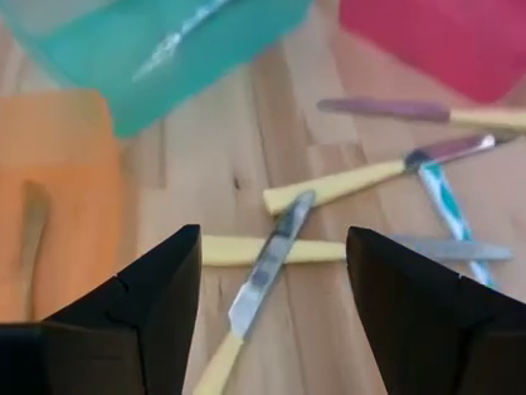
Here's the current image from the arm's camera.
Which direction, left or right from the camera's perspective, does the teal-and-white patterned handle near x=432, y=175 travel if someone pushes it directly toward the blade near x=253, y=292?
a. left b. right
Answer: a
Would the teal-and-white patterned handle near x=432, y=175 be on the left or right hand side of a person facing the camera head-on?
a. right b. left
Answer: b
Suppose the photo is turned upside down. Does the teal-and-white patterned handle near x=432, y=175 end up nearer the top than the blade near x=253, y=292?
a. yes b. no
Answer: b
